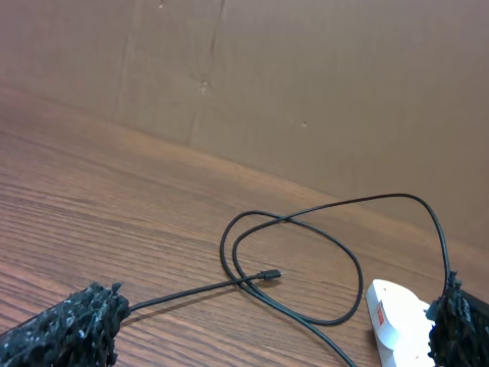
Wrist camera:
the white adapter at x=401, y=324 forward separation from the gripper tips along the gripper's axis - 15.5 cm.
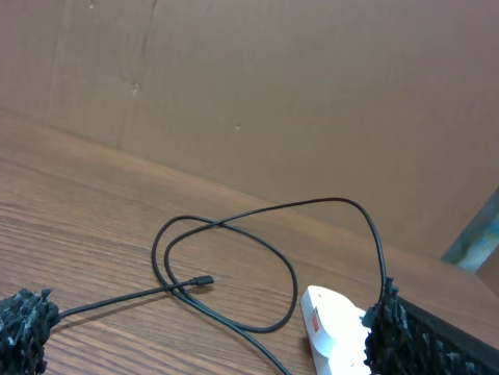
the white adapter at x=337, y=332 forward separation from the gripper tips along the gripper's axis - 15.3 cm.
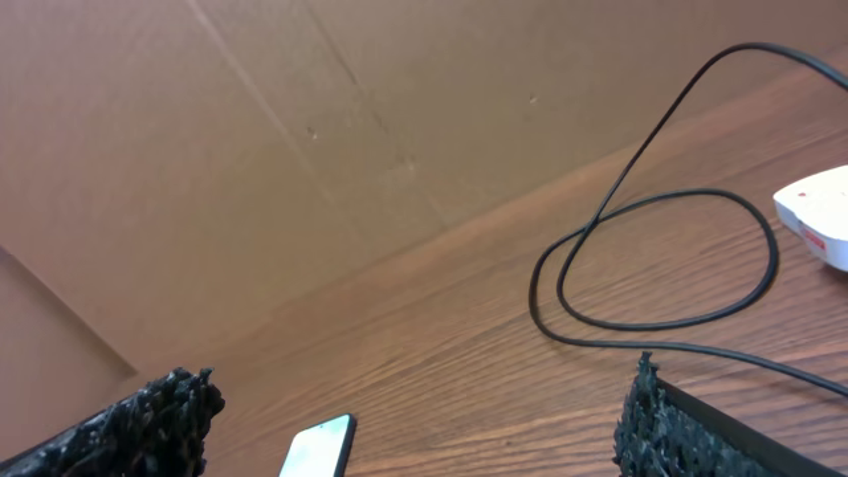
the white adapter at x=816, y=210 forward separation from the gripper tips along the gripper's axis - 16.7 cm.
